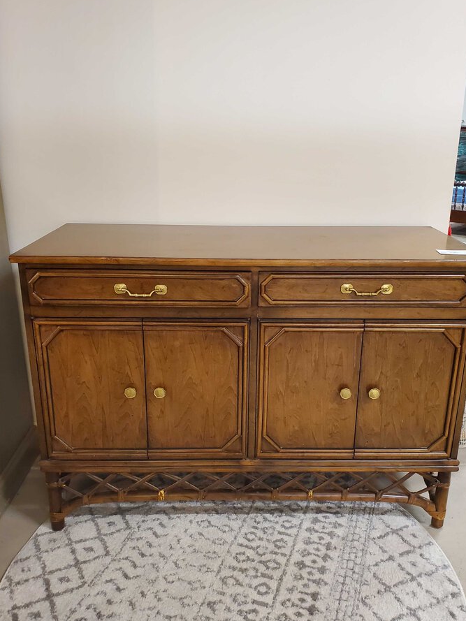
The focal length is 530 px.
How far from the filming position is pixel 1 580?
1.57 meters

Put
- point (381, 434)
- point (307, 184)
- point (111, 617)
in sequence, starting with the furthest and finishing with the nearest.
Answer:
point (307, 184), point (381, 434), point (111, 617)

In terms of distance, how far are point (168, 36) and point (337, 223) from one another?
0.92 m

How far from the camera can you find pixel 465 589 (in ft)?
5.10

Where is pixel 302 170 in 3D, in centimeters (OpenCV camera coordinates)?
(27, -54, 204)

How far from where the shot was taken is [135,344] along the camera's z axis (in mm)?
1624

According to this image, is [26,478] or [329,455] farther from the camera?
[26,478]

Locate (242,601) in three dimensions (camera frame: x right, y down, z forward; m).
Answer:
(0.03, 0.84, 1.49)

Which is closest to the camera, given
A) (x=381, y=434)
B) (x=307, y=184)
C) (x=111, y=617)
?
(x=111, y=617)

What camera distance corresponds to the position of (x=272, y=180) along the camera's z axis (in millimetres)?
2048

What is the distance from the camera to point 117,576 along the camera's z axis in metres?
1.58

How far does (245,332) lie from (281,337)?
111 mm

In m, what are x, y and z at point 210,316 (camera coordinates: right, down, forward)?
(-0.07, 0.02, 1.61)

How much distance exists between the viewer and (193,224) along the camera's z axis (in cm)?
209

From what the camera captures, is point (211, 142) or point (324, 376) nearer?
point (324, 376)

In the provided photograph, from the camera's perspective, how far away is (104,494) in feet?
6.03

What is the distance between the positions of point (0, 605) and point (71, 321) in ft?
2.71

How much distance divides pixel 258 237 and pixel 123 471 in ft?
3.01

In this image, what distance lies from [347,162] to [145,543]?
1552 mm

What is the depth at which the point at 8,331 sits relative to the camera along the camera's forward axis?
205 centimetres

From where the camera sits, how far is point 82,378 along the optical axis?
165 cm

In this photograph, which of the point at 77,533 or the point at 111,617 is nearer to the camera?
the point at 111,617

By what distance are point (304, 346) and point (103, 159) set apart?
105cm
